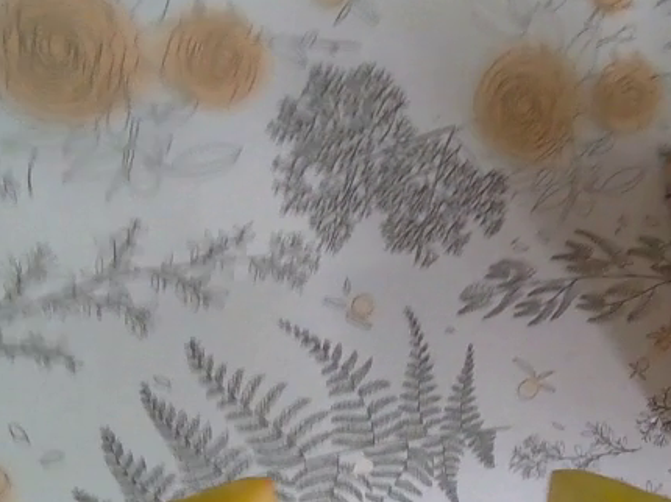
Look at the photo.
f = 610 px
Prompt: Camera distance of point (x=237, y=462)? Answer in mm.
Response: approx. 203 mm

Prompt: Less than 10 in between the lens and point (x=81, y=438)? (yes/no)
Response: yes

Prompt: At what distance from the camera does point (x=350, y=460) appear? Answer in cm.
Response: approx. 21.1 cm

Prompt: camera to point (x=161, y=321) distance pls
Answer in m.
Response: approx. 0.194 m

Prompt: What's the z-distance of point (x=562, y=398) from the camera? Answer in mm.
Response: approx. 226 mm

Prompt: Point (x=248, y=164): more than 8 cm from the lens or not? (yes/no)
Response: yes

